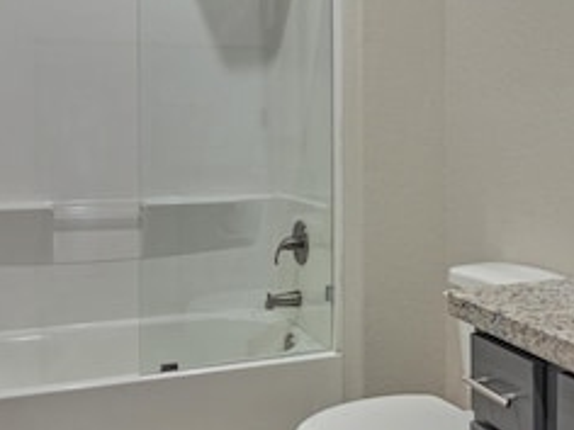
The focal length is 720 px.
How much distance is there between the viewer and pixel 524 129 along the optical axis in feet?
6.61

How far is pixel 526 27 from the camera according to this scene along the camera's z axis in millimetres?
1963

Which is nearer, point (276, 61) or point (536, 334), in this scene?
point (536, 334)

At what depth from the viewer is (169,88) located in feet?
9.22

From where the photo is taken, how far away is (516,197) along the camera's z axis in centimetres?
207

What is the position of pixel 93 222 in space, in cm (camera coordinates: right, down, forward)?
(-80, 2, 309)

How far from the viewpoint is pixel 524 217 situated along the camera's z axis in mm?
2045

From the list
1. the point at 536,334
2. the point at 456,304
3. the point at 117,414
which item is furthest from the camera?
the point at 117,414

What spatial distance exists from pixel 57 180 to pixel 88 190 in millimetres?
131

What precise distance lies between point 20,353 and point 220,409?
955 millimetres

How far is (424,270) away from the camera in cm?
248

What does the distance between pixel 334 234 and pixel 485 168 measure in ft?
1.93

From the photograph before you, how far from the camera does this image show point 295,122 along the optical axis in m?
2.76

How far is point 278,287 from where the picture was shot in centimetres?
280

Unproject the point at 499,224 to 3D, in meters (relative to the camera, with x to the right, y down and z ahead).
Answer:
(0.66, 0.03, 2.16)

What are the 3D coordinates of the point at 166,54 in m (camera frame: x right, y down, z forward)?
(-0.47, -0.64, 2.81)

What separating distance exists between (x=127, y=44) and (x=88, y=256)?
2.99 feet

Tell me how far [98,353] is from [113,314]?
0.65ft

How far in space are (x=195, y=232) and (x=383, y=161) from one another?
32.8 inches

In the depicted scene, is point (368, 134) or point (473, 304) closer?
point (473, 304)

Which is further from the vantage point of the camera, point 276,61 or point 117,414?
point 276,61

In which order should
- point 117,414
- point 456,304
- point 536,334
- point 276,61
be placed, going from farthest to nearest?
1. point 276,61
2. point 117,414
3. point 456,304
4. point 536,334

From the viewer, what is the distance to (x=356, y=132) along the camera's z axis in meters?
2.40
